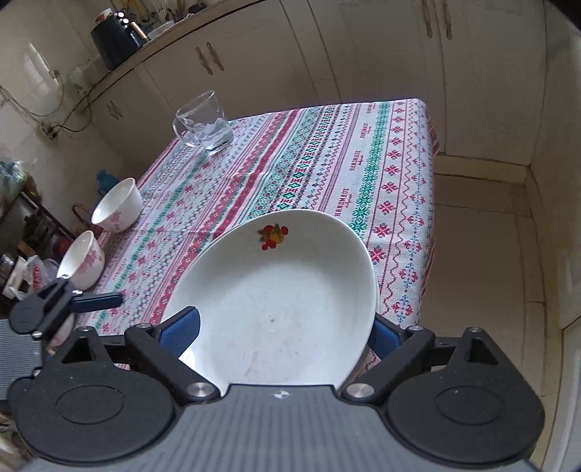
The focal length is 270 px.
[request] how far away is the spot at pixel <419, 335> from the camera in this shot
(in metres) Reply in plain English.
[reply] Seen from the camera, the spot at pixel <419, 335> lies at a depth of 0.081 m.
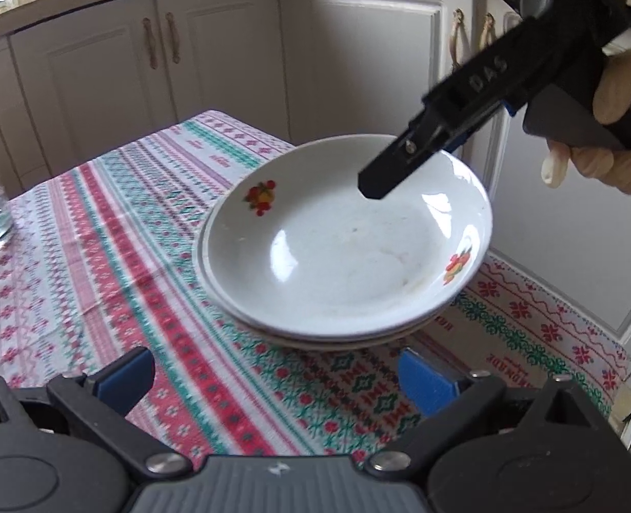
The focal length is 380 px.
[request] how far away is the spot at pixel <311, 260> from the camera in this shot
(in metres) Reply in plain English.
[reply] Seen from the camera, the spot at pixel <311, 260> lies at a depth of 0.261 m.
